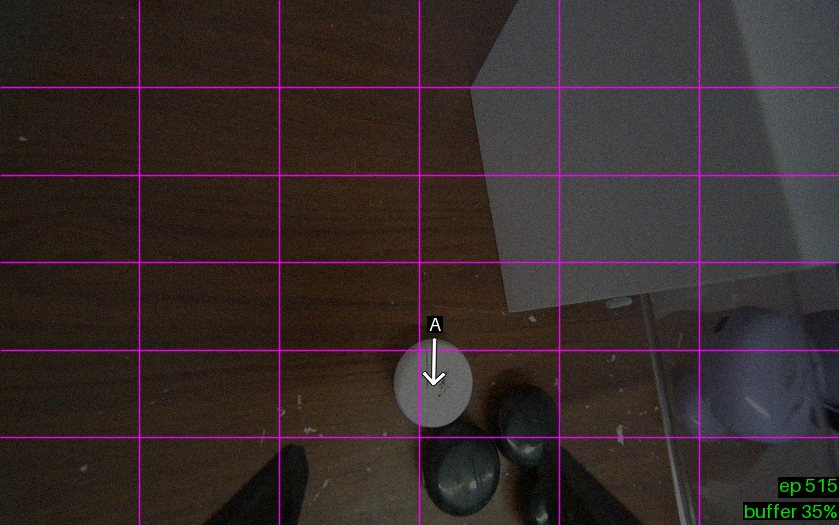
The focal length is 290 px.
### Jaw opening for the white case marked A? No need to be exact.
5 centimeters

